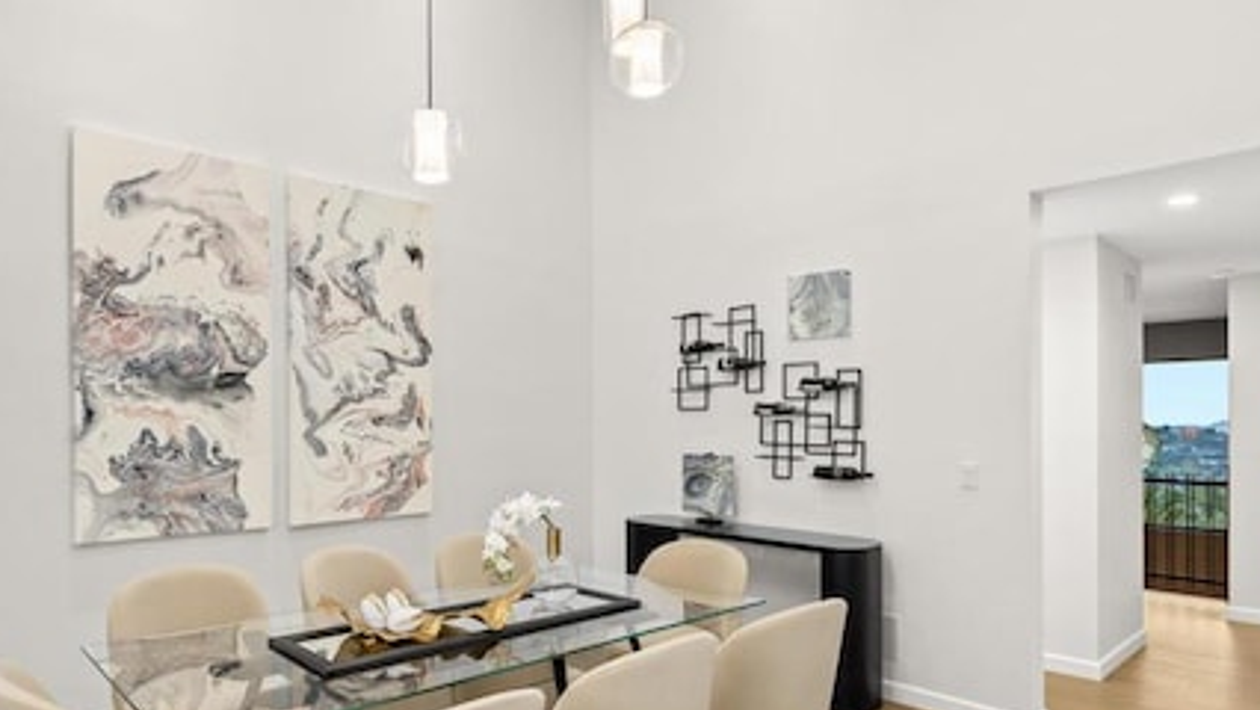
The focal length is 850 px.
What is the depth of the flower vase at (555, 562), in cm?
329.5
